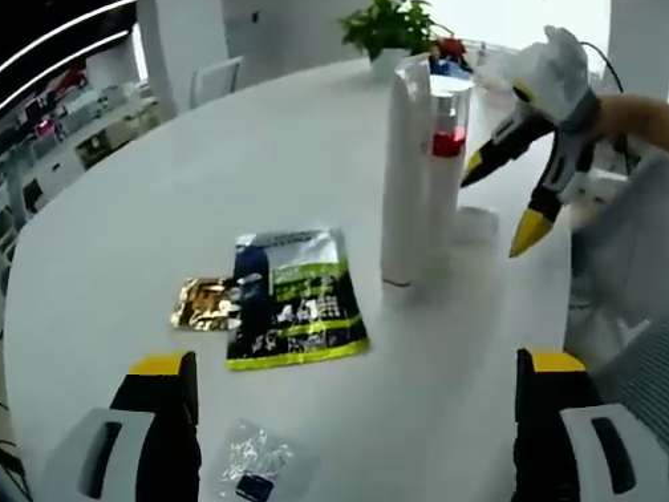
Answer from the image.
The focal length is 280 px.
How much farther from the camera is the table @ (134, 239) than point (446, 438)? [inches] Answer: 7.3 inches
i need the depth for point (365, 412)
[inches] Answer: 6.8 inches
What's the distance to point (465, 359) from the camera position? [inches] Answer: 7.5 inches
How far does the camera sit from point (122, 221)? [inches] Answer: 14.8 inches
